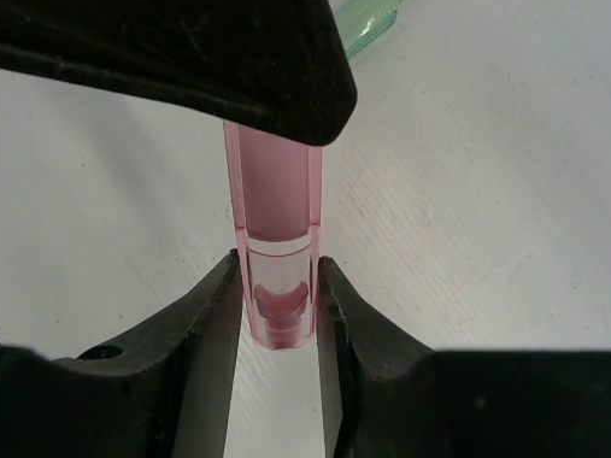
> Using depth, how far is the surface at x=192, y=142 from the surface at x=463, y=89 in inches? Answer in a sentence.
The segment joining the surface at x=192, y=142 and the surface at x=463, y=89 has a length of 6.5 inches.
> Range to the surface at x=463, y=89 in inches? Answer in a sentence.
The distance from the camera to the surface at x=463, y=89 is 10.9 inches.
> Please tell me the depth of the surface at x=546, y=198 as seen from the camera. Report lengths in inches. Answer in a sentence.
The surface at x=546, y=198 has a depth from the camera of 10.8 inches.
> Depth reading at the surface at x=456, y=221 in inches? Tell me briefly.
The surface at x=456, y=221 sits 10.9 inches from the camera.
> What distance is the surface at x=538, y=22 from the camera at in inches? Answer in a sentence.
The z-distance from the camera to the surface at x=538, y=22 is 10.9 inches.
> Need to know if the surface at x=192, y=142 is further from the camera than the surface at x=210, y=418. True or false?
true
